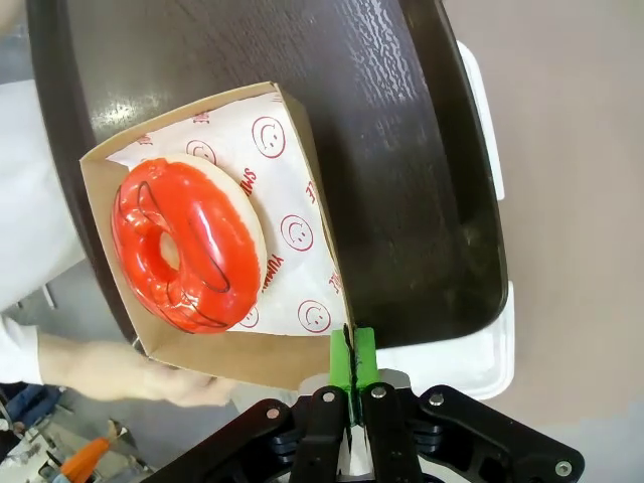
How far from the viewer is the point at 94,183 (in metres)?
0.17

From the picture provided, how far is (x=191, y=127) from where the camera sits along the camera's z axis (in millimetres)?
158

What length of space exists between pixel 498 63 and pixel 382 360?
1.312 ft

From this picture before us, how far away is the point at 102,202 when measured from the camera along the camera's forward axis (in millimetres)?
179

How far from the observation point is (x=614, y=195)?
1.067 ft

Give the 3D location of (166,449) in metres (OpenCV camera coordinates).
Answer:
(-1.398, 1.837, 2.742)

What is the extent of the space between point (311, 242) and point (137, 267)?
89 millimetres

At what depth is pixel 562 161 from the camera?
0.33 m

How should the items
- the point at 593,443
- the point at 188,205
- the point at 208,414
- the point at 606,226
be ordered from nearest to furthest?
the point at 188,205
the point at 606,226
the point at 593,443
the point at 208,414

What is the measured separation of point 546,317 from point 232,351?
400 mm

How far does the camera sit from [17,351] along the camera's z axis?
14.35 inches

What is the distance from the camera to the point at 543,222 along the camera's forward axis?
36.6 centimetres

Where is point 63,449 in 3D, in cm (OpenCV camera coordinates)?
(-425.2, 335.7, 426.2)

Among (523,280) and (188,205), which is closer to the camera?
(188,205)

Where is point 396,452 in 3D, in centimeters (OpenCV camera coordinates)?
(1.9, 5.0, 7.8)

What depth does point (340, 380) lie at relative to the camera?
0.12m

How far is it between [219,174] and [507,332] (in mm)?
393

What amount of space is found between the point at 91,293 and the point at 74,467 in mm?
1734

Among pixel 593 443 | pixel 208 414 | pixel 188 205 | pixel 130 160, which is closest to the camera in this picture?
pixel 188 205

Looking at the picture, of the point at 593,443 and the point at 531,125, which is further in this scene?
the point at 593,443

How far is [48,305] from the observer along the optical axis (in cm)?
256.1

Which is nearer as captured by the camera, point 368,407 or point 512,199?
point 368,407

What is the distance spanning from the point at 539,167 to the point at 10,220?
67.1 centimetres
